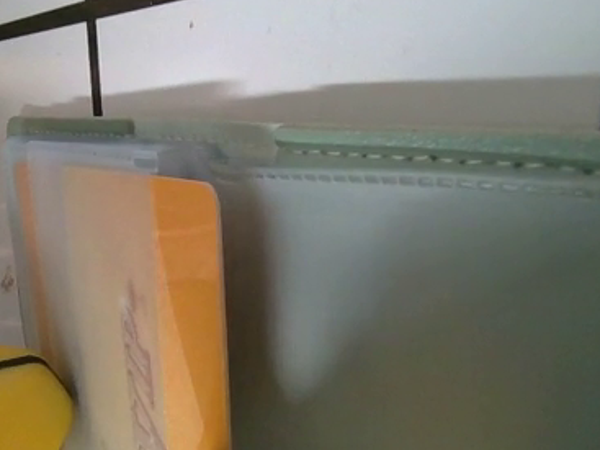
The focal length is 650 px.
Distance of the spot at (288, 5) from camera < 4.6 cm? no
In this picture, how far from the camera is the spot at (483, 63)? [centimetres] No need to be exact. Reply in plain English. The spot at (483, 63) sits about 7 cm away.
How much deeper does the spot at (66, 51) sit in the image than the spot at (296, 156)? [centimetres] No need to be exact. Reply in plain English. 5 cm farther.
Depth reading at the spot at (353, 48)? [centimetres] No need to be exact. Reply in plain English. Its depth is about 8 cm.
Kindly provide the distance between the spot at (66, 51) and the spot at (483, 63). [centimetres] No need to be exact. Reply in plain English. Best guess: 10 cm.
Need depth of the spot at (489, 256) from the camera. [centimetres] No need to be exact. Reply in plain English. Depth: 7 cm.
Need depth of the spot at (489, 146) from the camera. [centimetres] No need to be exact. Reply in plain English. The depth is 7 cm.
